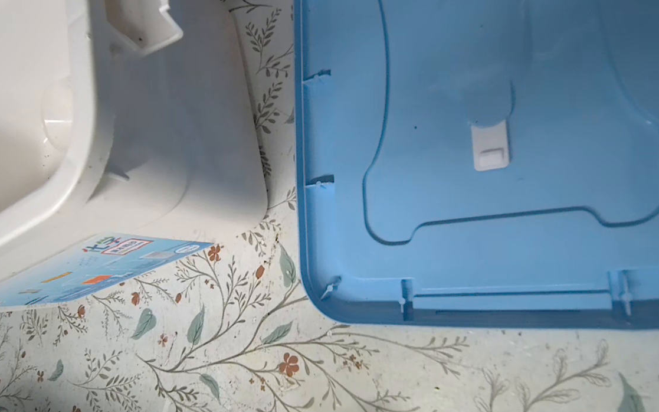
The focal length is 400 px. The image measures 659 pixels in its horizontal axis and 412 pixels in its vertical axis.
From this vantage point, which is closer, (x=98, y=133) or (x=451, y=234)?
(x=98, y=133)

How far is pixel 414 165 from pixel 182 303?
0.215 m

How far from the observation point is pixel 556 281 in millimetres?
221

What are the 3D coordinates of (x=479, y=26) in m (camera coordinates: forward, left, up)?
(0.264, -0.091, 0.101)

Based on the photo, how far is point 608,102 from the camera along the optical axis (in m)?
0.229

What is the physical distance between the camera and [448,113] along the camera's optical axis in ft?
0.859

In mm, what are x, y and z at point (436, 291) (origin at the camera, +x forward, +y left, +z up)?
(244, -64, -50)

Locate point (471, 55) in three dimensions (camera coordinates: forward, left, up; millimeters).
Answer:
(263, -86, 85)

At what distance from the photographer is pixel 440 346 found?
0.791 ft

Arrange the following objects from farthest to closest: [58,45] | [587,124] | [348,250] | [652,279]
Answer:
[58,45]
[348,250]
[587,124]
[652,279]

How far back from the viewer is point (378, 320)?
0.801ft

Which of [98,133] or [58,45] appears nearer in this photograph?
[98,133]

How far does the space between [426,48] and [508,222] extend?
0.391ft

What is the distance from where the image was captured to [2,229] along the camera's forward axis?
15.1cm

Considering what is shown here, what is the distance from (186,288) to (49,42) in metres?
0.232

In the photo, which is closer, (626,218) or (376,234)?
(626,218)

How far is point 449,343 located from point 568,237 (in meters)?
0.084

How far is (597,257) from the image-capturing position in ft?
0.709

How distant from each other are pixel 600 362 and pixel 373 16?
0.796 feet

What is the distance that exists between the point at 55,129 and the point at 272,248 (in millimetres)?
304

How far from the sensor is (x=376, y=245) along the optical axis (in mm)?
263

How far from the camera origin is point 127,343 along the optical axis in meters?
0.340

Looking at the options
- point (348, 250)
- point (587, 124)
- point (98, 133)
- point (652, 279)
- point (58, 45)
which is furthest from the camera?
point (58, 45)
